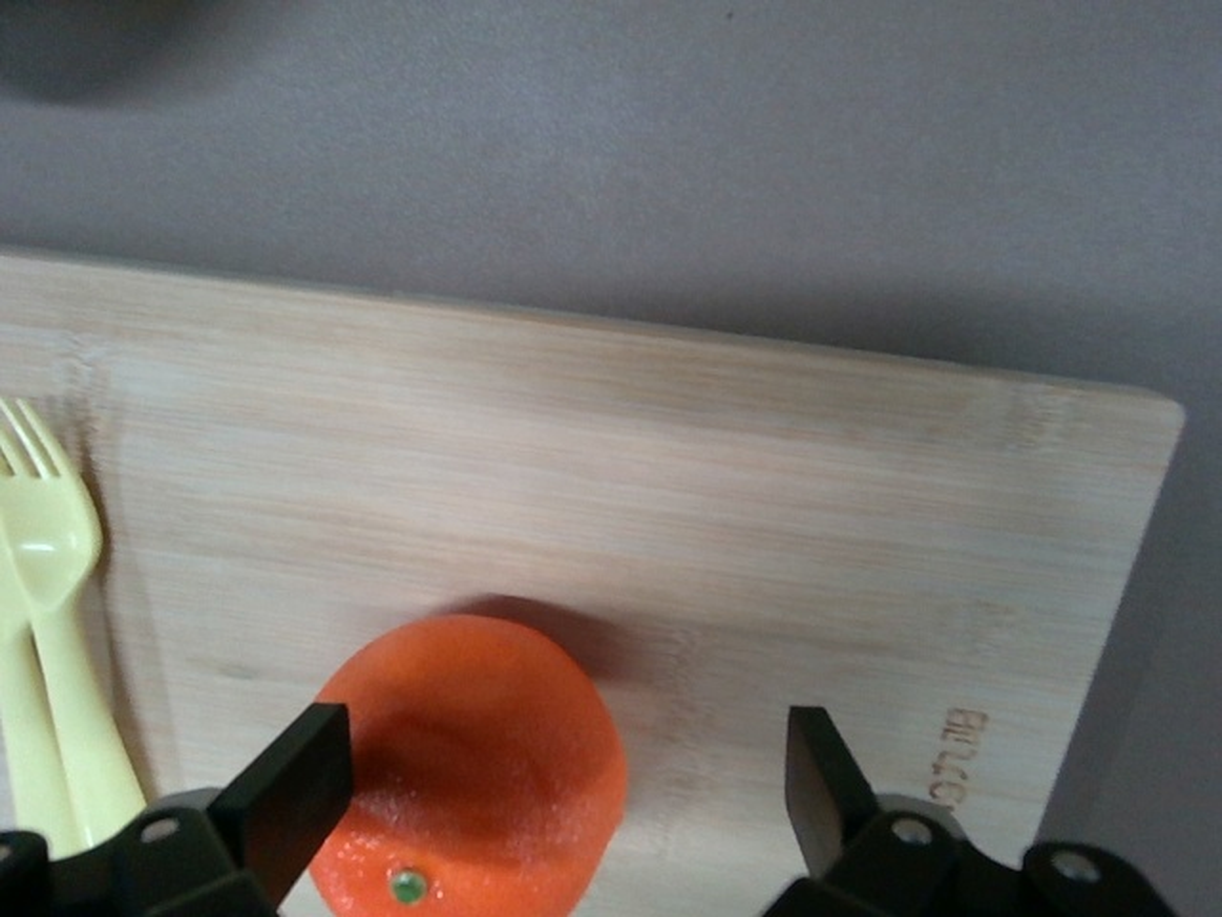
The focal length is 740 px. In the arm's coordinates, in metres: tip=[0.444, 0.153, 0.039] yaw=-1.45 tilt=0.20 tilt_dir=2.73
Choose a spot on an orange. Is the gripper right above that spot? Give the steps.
Orange: at (470, 767)
Where the gripper would land: (570, 746)
Error right in the picture ≈ -0.017 m
Error up in the picture ≈ 0.008 m (as if seen from straight overhead; perspective puts the point's pixel below the landing spot)
Picture right, in the arm's axes = (cos(yaw), sin(yaw)) = (cos(-1.45), sin(-1.45)) = (0.121, -0.993)
Picture up, in the arm's axes = (-sin(yaw), cos(yaw)) = (0.993, 0.121)
Move = error right × picture right + error up × picture up = -0.017 × (0.121, -0.993) + 0.008 × (0.993, 0.121) = (0.006, 0.018) m
New position = tip + move = (0.444, 0.153) + (0.006, 0.018) = (0.450, 0.171) m
Length of the move = √(0.006² + 0.018²) = 0.019 m
Lined up (within 0.02 m)? 0.019 < 0.02, so yes
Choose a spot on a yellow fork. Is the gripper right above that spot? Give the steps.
Yellow fork: at (48, 574)
Where the gripper would land: (570, 746)
Error right in the picture ≈ -0.142 m
Error up in the picture ≈ 0.029 m
Picture right, in the arm's axes = (cos(yaw), sin(yaw)) = (cos(-1.45), sin(-1.45)) = (0.121, -0.993)
Picture up, in the arm's axes = (-sin(yaw), cos(yaw)) = (0.993, 0.121)
Move = error right × picture right + error up × picture up = -0.142 × (0.121, -0.993) + 0.029 × (0.993, 0.121) = (0.012, 0.145) m
New position = tip + move = (0.444, 0.153) + (0.012, 0.145) = (0.456, 0.298) m
Length of the move = √(0.012² + 0.145²) = 0.145 m
Lined up (within 0.02 m)? 0.145 ≥ 0.02, so no
